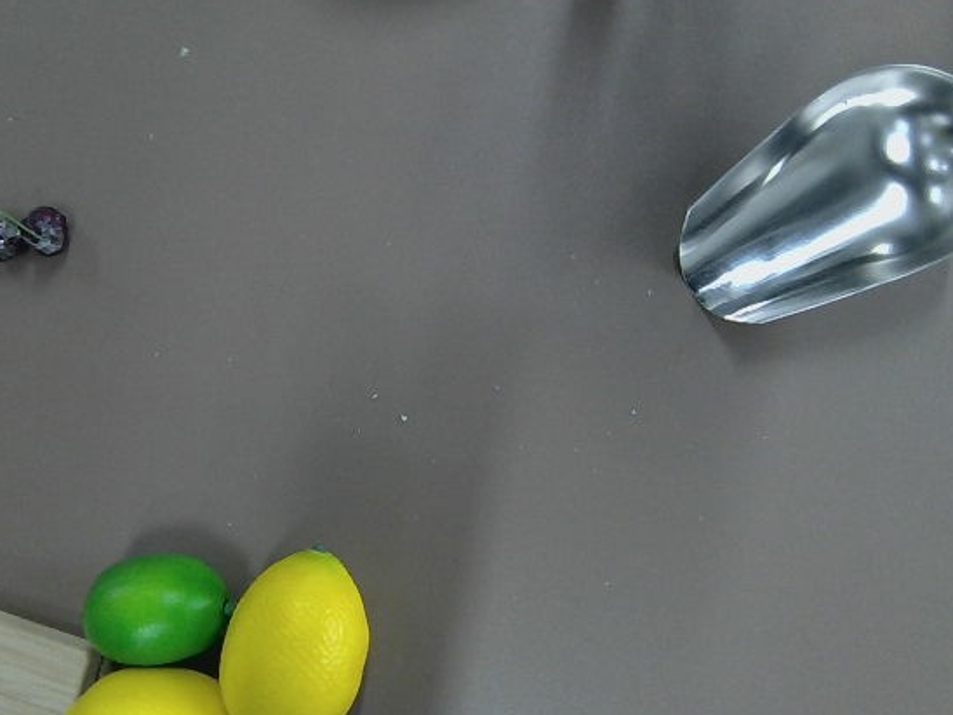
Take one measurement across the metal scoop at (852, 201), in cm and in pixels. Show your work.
Actual span: about 9.4 cm
Endpoints: (810, 104), (888, 281)
Span in pixels = sqrt((888 - 810)^2 + (281 - 104)^2) = 193 px
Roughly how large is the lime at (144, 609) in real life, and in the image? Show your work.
Actual span: about 6.7 cm
Endpoints: (84, 609), (230, 609)
Span in pixels = 230 - 84 = 146 px
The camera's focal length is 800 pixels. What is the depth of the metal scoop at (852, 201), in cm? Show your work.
Depth = focal length * actual span / span in pixels = 800 * 9.4 / 193 = 39.0 cm
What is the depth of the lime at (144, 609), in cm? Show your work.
Depth = focal length * actual span / span in pixels = 800 * 6.7 / 146 = 36.7 cm
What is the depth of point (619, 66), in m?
0.43
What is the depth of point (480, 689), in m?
0.40
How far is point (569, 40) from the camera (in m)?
0.44
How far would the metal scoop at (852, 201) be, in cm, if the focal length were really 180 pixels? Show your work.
Depth = focal length * actual span / span in pixels = 180 * 9.4 / 193 = 8.8 cm
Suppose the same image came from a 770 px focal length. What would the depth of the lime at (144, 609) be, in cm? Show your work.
Depth = focal length * actual span / span in pixels = 770 * 6.7 / 146 = 35.3 cm
